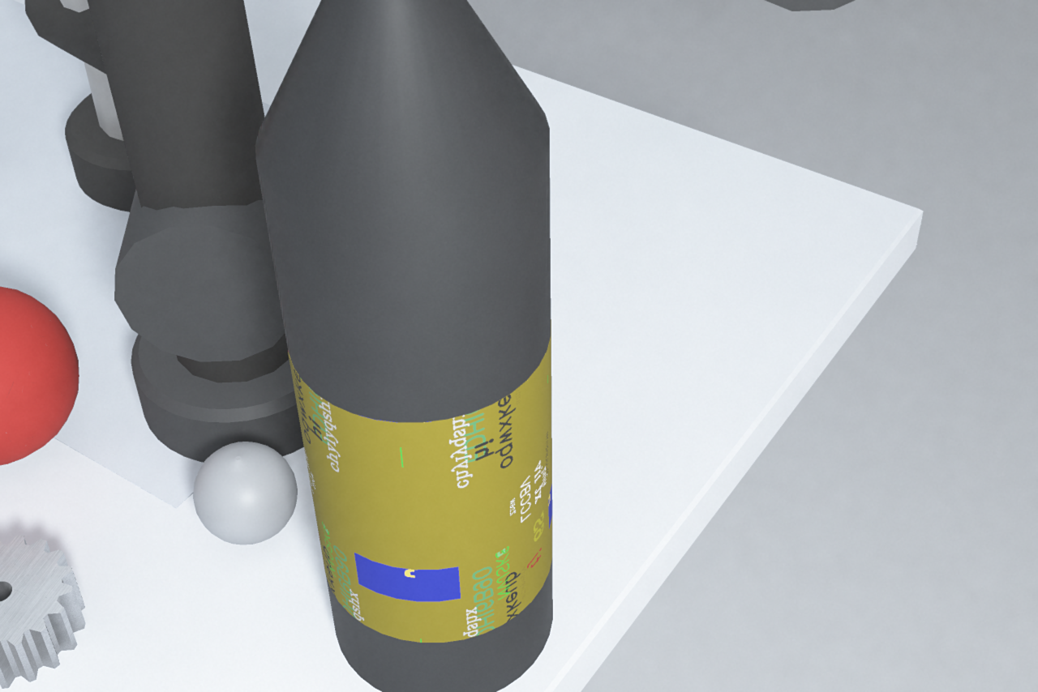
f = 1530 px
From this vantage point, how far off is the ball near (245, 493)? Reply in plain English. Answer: That's 614 mm.
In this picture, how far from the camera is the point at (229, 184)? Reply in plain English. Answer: 596 mm from the camera.
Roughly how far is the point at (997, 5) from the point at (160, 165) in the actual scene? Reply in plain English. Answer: Just about 1976 mm.
